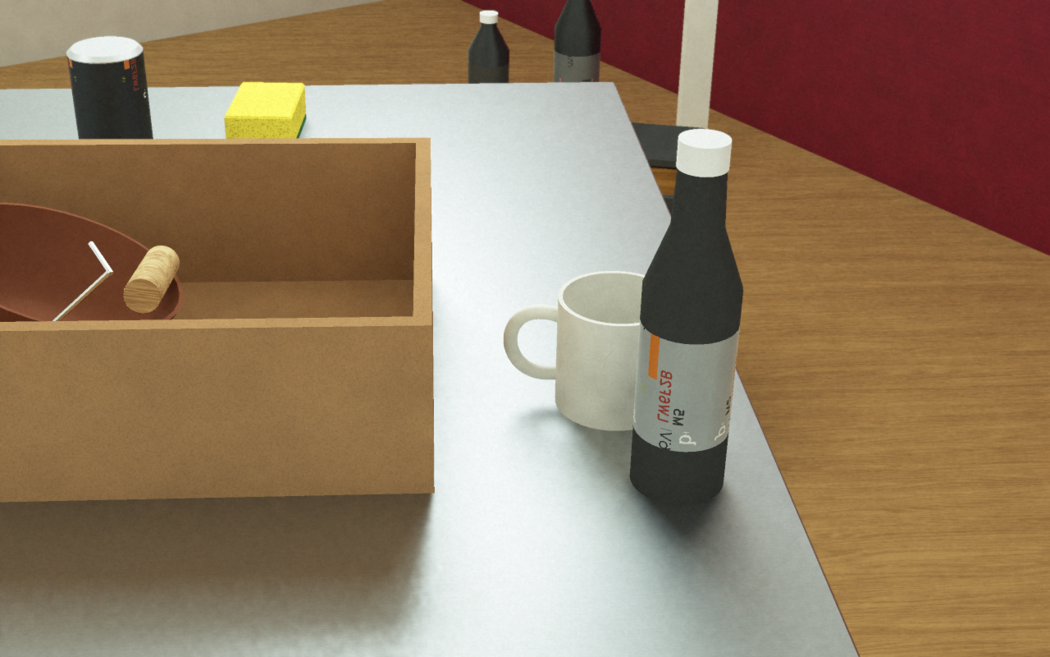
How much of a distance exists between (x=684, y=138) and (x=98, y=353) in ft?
1.185

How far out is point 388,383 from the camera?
85.1cm

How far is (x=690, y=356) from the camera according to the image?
83.4 centimetres

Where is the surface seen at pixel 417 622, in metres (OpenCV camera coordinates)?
(-0.059, 0.162, 0.786)

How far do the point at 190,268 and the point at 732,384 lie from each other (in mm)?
477

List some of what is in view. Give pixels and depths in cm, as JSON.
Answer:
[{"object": "sponge", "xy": [267, 111], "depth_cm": 137.2}, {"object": "cylinder", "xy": [151, 279], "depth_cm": 92.9}]

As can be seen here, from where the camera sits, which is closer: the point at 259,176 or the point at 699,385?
the point at 699,385

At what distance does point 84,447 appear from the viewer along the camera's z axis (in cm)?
86.0

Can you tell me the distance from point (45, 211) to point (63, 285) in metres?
0.054

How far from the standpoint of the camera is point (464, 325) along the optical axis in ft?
3.554

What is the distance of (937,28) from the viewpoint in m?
3.461

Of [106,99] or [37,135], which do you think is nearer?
[106,99]

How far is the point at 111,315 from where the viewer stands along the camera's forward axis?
1.007 metres

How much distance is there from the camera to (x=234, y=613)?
31.08 inches

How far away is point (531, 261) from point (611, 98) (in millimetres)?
410

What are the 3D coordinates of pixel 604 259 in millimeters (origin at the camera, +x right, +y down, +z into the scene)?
(66, -57, 1187)

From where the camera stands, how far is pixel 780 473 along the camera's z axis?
36.18 inches

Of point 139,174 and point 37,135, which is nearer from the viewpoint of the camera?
point 139,174
